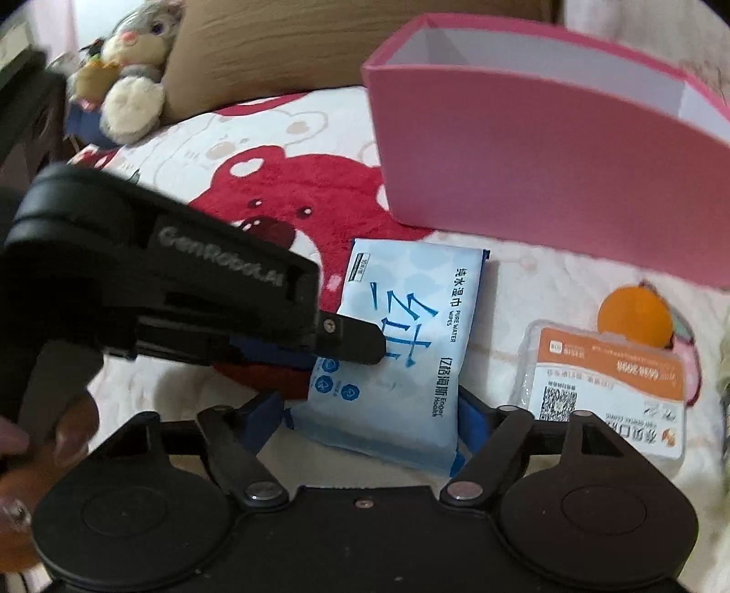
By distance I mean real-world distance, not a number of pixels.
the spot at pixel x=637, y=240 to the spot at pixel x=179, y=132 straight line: 0.573m
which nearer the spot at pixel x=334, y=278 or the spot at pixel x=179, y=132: the spot at pixel x=334, y=278
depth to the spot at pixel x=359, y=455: 0.139m
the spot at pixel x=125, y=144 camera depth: 0.436m
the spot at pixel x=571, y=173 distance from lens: 0.139m
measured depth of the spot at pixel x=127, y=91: 0.368m
